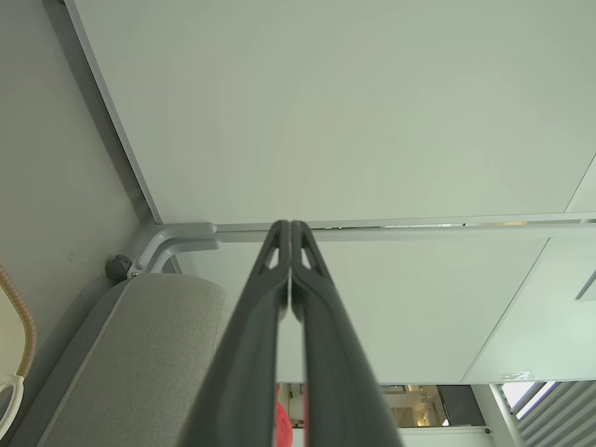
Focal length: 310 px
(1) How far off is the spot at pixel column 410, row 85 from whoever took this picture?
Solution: The camera is 62.9 centimetres from the spot at pixel column 410, row 85.
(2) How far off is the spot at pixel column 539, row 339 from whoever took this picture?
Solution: The camera is 127.7 centimetres from the spot at pixel column 539, row 339.
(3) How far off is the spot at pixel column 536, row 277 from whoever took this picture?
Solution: The camera is 102.4 centimetres from the spot at pixel column 536, row 277.
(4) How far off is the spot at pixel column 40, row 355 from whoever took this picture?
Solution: The camera is 54.0 centimetres from the spot at pixel column 40, row 355.
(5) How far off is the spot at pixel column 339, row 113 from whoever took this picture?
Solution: The camera is 66.8 centimetres from the spot at pixel column 339, row 113.
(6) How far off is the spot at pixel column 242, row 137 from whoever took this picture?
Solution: The camera is 70.3 centimetres from the spot at pixel column 242, row 137.
